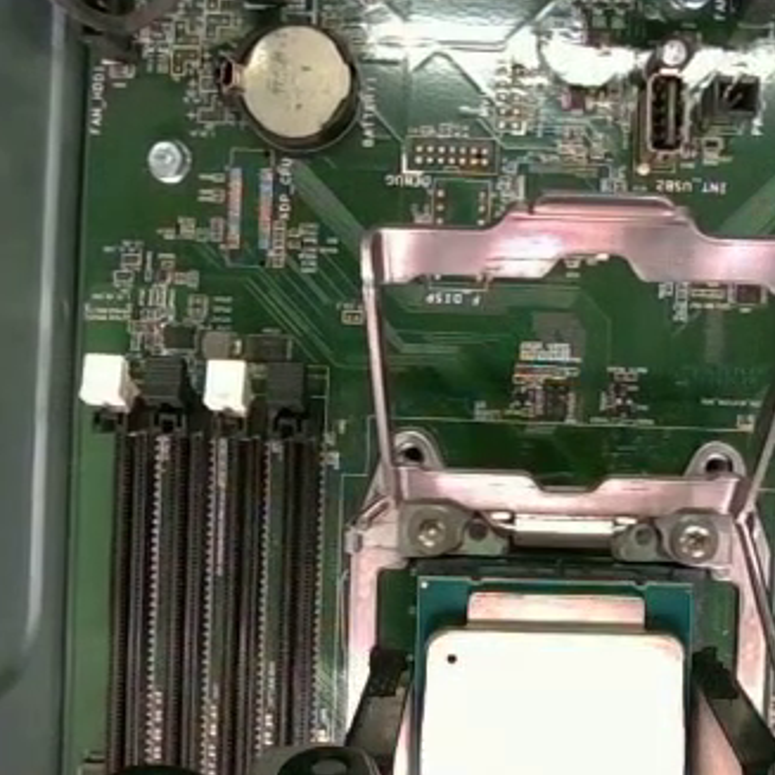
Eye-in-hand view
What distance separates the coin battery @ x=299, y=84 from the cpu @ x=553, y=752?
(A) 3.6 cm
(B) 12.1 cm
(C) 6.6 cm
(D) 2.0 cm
(B)
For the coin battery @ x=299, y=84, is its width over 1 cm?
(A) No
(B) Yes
(B)
